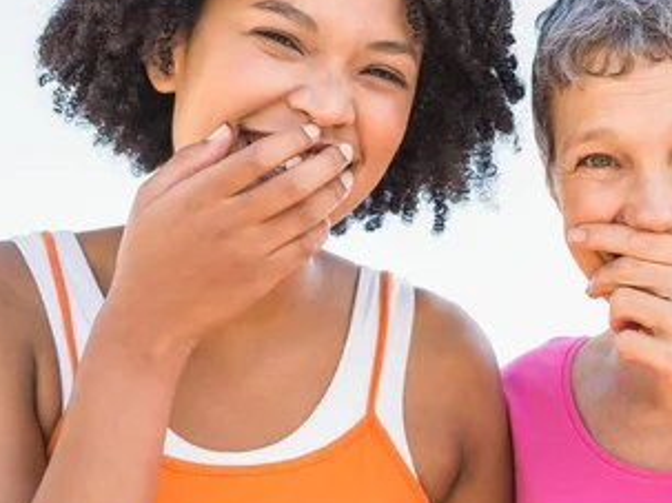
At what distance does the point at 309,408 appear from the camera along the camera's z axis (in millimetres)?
3238

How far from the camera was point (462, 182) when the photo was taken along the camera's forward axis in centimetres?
396

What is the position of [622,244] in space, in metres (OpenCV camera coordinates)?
(0.53, -0.01, 3.00)

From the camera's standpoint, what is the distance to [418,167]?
3.93 m

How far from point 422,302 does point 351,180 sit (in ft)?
1.75

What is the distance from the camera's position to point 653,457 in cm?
322

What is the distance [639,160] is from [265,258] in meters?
0.76

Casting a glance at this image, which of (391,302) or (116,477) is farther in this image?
(391,302)

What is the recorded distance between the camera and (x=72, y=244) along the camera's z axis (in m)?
3.27

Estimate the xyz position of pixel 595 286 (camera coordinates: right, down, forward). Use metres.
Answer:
(0.49, 0.07, 3.05)

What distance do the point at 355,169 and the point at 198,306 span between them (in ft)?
1.60

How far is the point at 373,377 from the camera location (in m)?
3.28

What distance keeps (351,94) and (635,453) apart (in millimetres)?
922

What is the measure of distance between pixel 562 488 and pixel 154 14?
1.26 meters

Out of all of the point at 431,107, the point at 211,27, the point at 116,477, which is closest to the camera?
the point at 116,477

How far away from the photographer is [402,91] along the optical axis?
3189mm

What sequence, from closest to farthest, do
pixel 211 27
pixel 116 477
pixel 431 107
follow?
pixel 116 477 → pixel 211 27 → pixel 431 107

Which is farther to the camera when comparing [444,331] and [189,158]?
[444,331]

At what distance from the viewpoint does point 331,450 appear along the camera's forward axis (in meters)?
3.16

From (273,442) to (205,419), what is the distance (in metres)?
0.14

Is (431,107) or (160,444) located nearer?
(160,444)

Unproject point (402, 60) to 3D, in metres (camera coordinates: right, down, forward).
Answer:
(0.13, -0.37, 3.18)

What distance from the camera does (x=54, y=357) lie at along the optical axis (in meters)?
3.08
